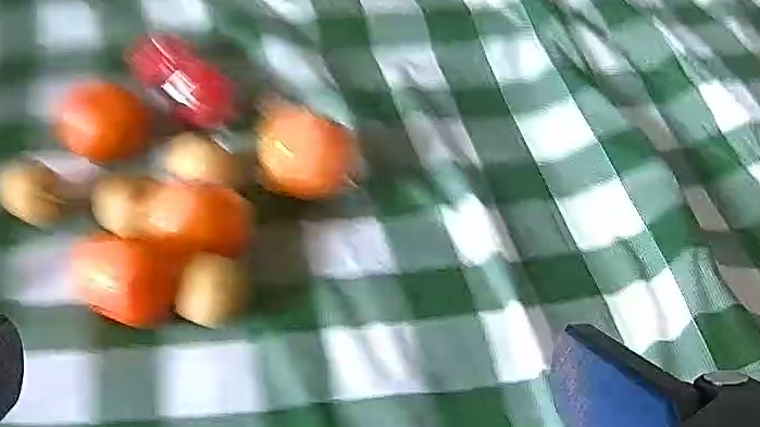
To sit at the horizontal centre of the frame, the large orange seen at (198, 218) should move right.
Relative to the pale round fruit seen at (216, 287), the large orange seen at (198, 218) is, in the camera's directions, 7 millimetres to the left, 24 millimetres up and 10 millimetres forward.
